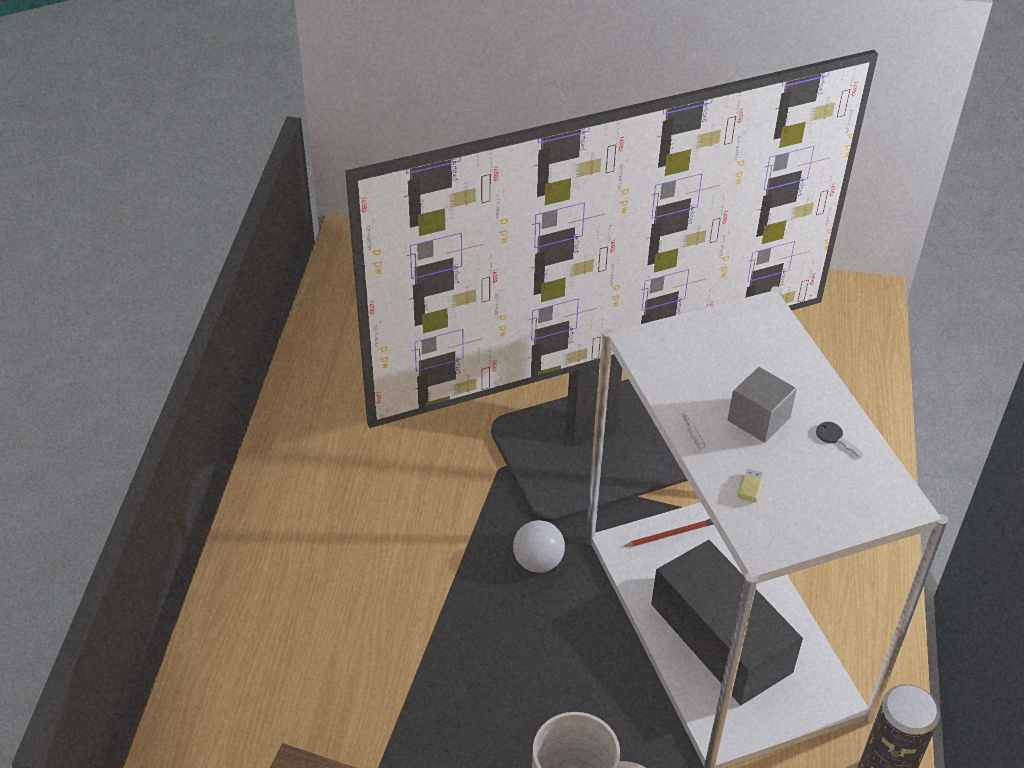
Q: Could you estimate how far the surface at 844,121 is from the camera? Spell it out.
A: five feet
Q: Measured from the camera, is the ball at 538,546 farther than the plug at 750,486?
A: yes
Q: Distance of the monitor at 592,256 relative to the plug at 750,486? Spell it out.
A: one foot
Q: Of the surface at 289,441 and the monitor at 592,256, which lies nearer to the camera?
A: the monitor at 592,256
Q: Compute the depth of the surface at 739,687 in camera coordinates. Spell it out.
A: five feet
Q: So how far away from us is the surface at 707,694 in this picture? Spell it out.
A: five feet
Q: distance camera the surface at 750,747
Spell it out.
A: five feet
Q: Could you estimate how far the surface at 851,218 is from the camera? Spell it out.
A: six feet
